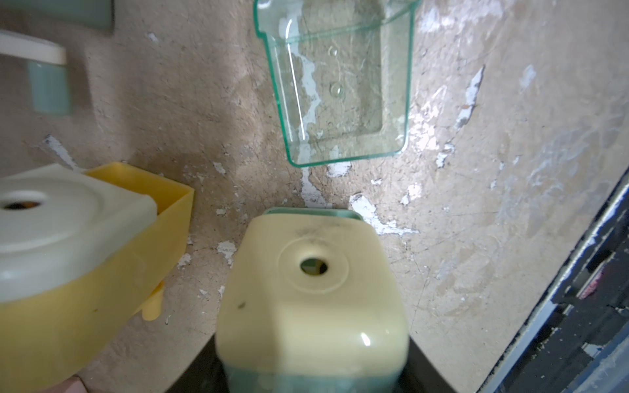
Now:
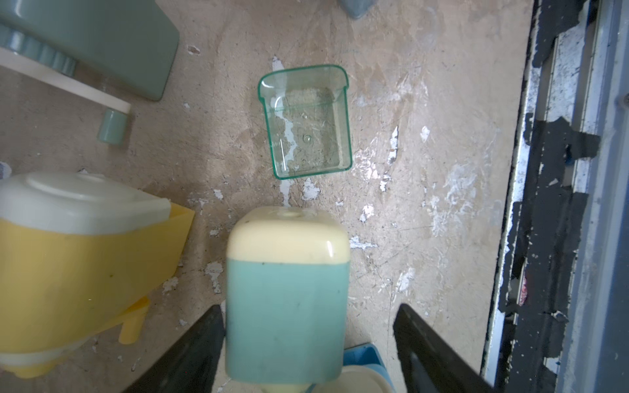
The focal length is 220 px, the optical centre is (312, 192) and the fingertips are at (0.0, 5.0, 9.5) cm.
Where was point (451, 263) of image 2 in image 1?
[508, 253]
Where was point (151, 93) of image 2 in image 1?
[91, 21]
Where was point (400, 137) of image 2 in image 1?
[483, 86]
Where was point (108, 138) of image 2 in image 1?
[48, 106]
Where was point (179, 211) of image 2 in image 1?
[171, 199]
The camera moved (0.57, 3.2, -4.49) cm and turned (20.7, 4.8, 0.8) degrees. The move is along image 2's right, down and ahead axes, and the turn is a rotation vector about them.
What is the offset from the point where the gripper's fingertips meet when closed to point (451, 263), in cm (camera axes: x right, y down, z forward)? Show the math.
Match in image 1: (508, 253)
Lens distortion: small
Without the rotation = (508, 253) rotated by (-20.7, -4.8, -0.8) degrees = (509, 341)
Shift in y = 341 - 263 = 78 px
Pixels from centre = 341 - 192 = 149 px
Depth = (focal length · move down - pixels from centre · move ahead) / shift = (220 · 3.2 - 149 · (-4.49)) / 78 = (704 - (-669.01)) / 78 = 1373.01 / 78 = 17.6 cm
Right of the camera ≈ 11.1 cm
Down from the camera ≈ 5.3 cm
Offset = (right, down, depth) - fingertips = (11.1, 5.3, 17.6) - (0.0, 5.0, 9.5) = (11.1, 0.3, 8.1) cm
Between the fingers? no
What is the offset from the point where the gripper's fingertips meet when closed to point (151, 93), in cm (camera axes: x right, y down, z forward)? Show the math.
Match in image 1: (91, 21)
Lens distortion: small
Without the rotation = (91, 21) rotated by (-20.7, -4.8, -0.8) degrees = (96, 118)
Shift in x = 96 - 151 = -55 px
Pixels from centre = 96 - 312 = -216 px
Depth = (focal length · move right - pixels from centre · move ahead) / shift = (220 · 0.57 - (-216) · (-4.49)) / (-55) = (125.4 - 969.84) / (-55) = -844.44 / (-55) = 15.4 cm
Right of the camera ≈ -11.3 cm
Down from the camera ≈ -6.6 cm
Offset = (right, down, depth) - fingertips = (-11.3, -6.6, 15.4) - (0.0, 5.0, 9.5) = (-11.3, -11.6, 5.9) cm
Between the fingers? no
